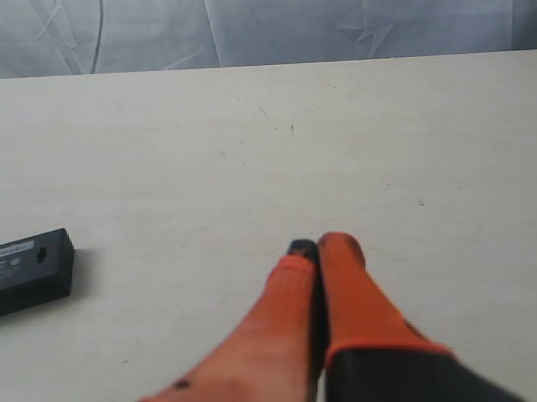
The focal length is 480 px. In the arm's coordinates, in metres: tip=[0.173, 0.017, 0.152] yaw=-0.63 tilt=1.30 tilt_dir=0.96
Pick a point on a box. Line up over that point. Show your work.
Box: at (30, 269)
Where the gripper would land: below the picture
Error right in the picture ≈ -0.209 m
Error up in the picture ≈ 0.154 m
Picture right, in the arm's axes = (cos(yaw), sin(yaw)) = (cos(-0.63), sin(-0.63)) = (0.808, -0.589)
Picture up, in the arm's axes = (-sin(yaw), cos(yaw)) = (0.589, 0.808)
Move = error right · picture right + error up · picture up = -0.209 · (0.808, -0.589) + 0.154 · (0.589, 0.808) = (-0.078, 0.248) m
Goal = tip + move = (0.173, 0.017) + (-0.078, 0.248) = (0.095, 0.265) m
Distance to move = √((-0.078)² + 0.248²) = 0.260 m
Lined up before the move (within 0.02 m)? 0.260 ≥ 0.02, so no
